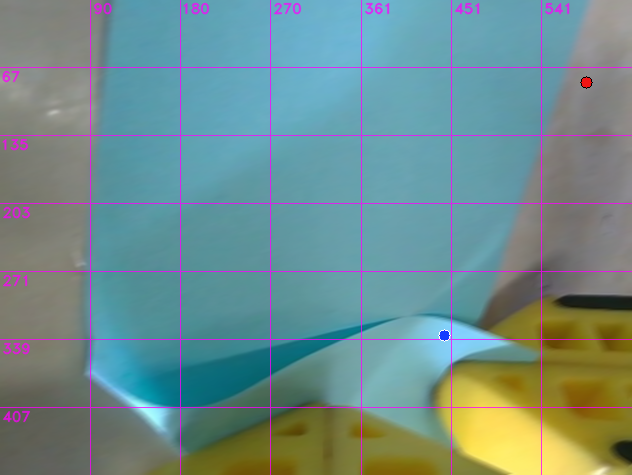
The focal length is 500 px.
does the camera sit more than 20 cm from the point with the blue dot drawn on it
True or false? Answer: False
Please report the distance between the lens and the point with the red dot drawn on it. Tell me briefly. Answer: Around 13.3 cm.
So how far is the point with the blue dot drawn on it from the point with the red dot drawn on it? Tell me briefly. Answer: About 8.1 cm apart.
